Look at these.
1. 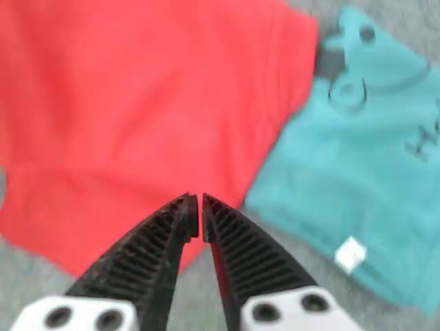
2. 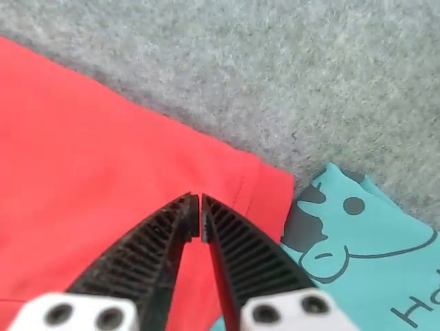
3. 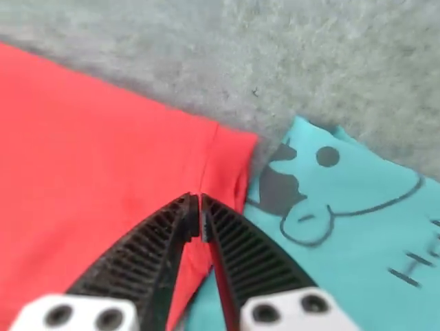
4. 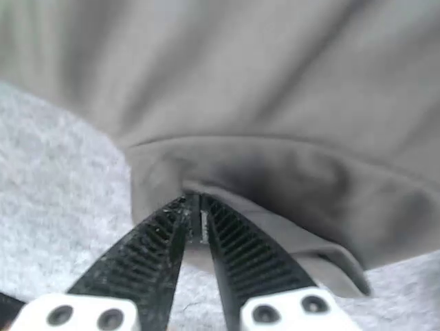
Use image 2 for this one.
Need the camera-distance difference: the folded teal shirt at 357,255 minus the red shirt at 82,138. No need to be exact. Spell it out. two centimetres
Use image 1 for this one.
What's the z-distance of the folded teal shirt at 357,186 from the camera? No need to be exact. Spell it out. twenty centimetres
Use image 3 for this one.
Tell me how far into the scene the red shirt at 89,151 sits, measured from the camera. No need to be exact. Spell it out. fifteen centimetres
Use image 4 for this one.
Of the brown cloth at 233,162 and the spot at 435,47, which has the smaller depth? the spot at 435,47
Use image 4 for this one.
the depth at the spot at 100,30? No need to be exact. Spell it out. ten centimetres
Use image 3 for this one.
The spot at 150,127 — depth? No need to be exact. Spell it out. fifteen centimetres
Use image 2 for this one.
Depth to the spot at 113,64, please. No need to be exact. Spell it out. fourteen centimetres
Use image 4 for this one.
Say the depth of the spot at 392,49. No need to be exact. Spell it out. nine centimetres
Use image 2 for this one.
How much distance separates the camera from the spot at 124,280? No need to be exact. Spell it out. nine centimetres
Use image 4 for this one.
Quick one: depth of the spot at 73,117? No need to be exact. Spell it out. twelve centimetres
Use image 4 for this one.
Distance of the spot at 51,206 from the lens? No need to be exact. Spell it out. fifteen centimetres
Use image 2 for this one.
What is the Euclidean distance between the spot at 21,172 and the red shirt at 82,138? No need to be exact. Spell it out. three centimetres
